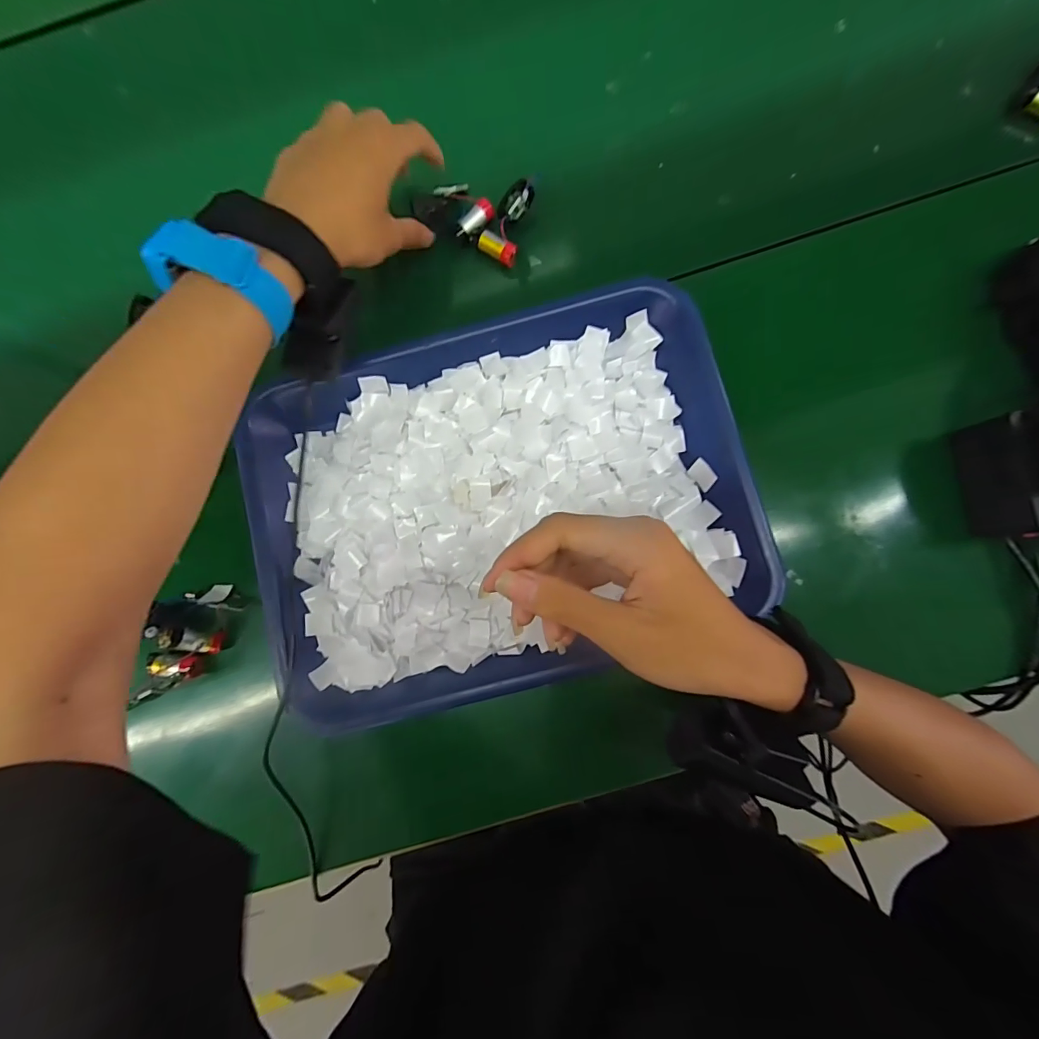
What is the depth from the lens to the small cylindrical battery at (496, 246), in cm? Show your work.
Opposite edges: (477, 237), (515, 259)
Actual size parallel to the image plane ≈ 3.5 cm
Size in pixels = √((515 - 477)² + (259 - 237)²) = 44 px
Focal length ≈ 450 px
Depth = focal length · actual size / size in pixels = 450 · 3.5 / 44 = 35.8 cm
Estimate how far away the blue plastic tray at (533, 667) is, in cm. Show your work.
Opposite edges: (257, 586), (743, 444)
Actual size parallel to the image plane ≈ 35.6 cm
Size in pixels = √((743 - 257)² + (586 - 444)²) = 506 px
Depth = focal length · actual size / size in pixels = 450 · 35.6 / 506 = 31.7 cm
